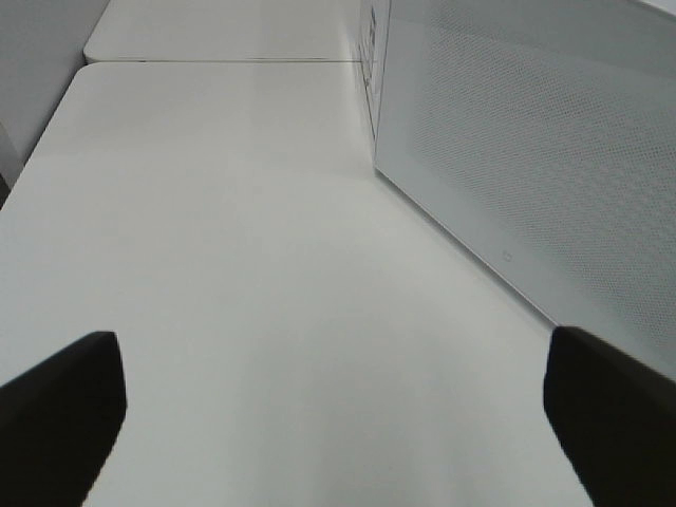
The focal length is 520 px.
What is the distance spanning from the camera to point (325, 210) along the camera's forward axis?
1.480 feet

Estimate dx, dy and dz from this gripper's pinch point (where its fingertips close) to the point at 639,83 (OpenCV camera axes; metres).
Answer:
(0.141, -0.100, 0.125)

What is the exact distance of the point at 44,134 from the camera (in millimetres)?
535

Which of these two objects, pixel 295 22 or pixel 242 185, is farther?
pixel 295 22

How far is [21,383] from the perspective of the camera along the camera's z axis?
0.091 meters

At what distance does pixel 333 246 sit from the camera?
0.422m

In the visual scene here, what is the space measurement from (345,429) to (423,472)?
50 mm

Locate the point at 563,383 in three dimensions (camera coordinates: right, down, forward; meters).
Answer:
(0.049, 0.033, 0.114)

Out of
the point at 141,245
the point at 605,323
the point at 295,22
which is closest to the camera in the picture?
the point at 605,323

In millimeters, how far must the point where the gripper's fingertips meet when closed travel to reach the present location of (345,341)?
244

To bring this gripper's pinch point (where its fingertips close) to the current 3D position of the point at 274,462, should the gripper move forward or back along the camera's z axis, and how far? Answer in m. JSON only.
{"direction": "forward", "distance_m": 0.184}

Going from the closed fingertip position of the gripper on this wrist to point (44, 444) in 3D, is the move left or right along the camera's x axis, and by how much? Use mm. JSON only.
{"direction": "left", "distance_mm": 50}

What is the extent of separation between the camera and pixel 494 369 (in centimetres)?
34.5

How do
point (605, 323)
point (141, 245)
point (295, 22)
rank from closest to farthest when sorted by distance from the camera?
point (605, 323), point (141, 245), point (295, 22)

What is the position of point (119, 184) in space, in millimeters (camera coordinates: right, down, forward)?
(-199, -42, 483)

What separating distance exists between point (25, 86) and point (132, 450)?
0.394 metres

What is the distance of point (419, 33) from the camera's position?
1.179 feet

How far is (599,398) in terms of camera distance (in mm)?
101

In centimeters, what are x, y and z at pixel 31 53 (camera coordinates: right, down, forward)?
(-31.1, -18.1, 53.7)

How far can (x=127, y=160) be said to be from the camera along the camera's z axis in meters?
0.508

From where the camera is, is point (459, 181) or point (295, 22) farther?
point (295, 22)

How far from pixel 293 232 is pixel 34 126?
307 millimetres

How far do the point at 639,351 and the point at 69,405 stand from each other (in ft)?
1.032

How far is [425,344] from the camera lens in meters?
0.358

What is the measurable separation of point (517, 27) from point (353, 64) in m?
0.329

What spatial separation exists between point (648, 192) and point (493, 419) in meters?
0.158

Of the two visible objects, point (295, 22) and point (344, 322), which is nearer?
point (344, 322)
